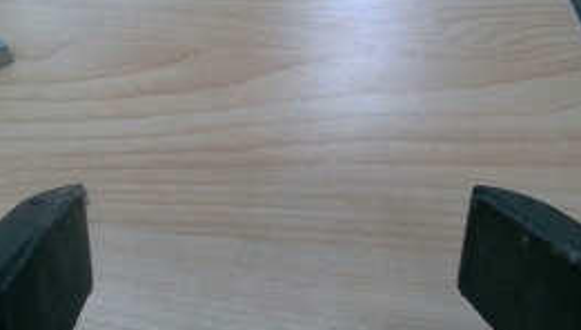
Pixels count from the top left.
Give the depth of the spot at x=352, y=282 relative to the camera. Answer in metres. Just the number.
0.128
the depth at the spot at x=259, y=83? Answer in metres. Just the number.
0.177
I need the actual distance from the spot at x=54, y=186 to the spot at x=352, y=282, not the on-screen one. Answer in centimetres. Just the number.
9.5
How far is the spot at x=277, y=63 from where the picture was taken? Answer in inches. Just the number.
7.3
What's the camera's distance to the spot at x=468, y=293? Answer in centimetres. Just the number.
9.6
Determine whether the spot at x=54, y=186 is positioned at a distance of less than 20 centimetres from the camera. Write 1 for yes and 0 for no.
1
